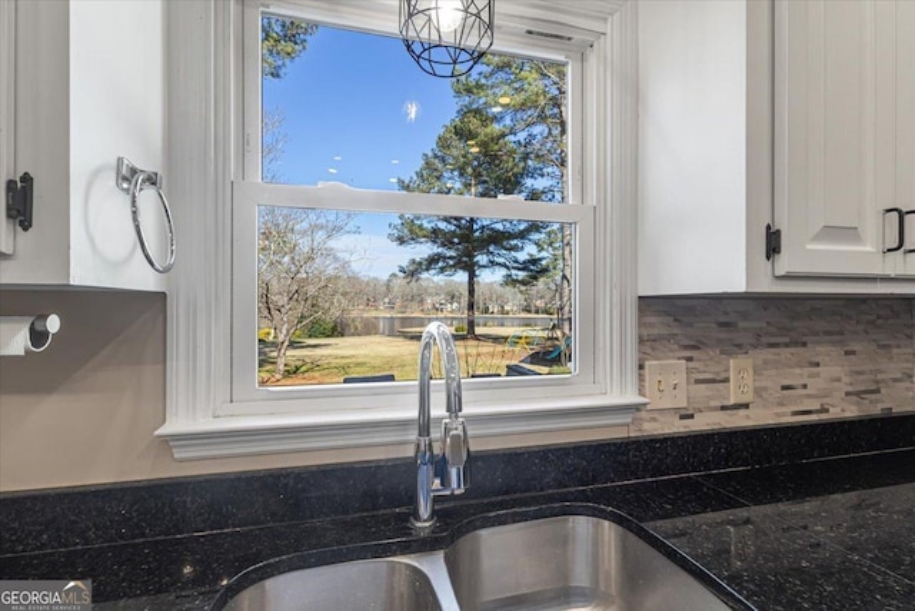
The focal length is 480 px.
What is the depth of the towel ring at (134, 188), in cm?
71.8
